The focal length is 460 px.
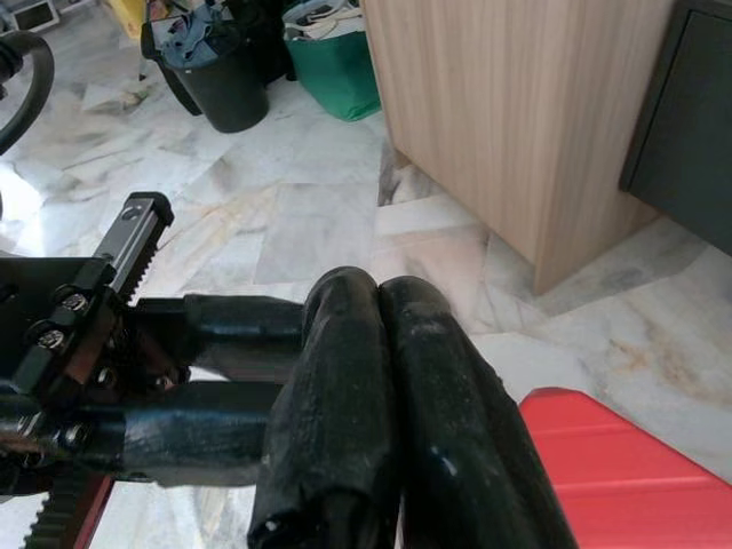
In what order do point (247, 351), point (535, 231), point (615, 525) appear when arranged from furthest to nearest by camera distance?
point (535, 231) → point (615, 525) → point (247, 351)

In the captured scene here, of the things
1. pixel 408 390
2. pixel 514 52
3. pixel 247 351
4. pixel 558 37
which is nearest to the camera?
pixel 408 390

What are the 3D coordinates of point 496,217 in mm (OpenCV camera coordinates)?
(281, -110, 957)

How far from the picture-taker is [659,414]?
80.2 centimetres

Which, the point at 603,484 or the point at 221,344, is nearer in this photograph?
the point at 221,344

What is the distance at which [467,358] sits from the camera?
65 millimetres

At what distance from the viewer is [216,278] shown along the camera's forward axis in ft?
4.054

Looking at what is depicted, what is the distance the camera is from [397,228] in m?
1.187

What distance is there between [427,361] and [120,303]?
9.7cm

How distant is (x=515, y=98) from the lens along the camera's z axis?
27.23 inches

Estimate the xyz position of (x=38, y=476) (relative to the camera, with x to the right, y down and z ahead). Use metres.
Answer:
(-0.077, 0.049, 0.110)

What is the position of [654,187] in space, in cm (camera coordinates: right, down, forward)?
(48.9, -13.9, 75.8)

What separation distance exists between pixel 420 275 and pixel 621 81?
1.861 feet

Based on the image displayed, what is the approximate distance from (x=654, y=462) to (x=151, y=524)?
887 mm

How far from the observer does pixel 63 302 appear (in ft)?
0.368

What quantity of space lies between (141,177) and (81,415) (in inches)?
67.67

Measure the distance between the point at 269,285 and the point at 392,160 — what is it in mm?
516

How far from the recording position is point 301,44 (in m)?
1.407

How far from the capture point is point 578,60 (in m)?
0.581

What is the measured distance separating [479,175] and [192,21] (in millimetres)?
1163

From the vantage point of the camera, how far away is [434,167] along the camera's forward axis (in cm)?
109.6

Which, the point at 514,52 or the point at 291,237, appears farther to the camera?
the point at 291,237

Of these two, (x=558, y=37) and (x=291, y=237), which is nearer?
(x=558, y=37)
